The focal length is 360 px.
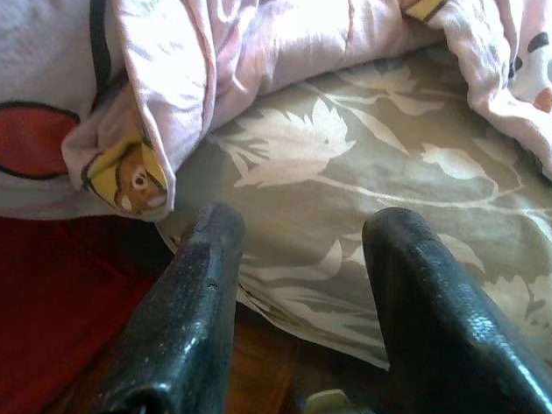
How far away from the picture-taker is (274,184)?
242 mm

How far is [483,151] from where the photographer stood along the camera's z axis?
0.814ft

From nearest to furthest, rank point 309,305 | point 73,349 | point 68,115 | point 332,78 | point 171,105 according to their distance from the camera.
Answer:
point 171,105 → point 68,115 → point 332,78 → point 309,305 → point 73,349

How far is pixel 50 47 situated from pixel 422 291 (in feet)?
0.76

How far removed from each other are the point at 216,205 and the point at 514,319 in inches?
9.30

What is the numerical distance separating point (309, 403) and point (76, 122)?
0.28 meters

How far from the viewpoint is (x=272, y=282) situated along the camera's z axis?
296mm

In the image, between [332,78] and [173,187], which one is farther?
[332,78]

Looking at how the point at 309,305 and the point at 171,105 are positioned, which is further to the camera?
the point at 309,305

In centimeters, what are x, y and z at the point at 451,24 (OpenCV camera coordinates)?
(11.4, -11.8, 22.7)

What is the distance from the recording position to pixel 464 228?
23.6 cm

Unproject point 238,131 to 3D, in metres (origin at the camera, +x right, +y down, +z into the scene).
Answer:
(-0.025, -0.051, 0.241)

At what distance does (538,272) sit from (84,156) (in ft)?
0.98

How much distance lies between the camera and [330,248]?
0.25 metres

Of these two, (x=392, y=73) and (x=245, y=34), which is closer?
(x=245, y=34)

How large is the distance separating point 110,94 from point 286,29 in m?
0.12

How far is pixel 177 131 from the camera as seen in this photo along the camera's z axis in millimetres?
186

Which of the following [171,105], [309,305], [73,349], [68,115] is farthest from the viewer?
[73,349]

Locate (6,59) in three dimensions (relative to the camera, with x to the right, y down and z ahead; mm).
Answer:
(-148, -81, 195)

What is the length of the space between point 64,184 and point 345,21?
23.3cm

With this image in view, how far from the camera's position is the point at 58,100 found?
212 mm

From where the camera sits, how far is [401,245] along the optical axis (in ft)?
0.26

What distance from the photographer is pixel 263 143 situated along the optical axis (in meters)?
0.24
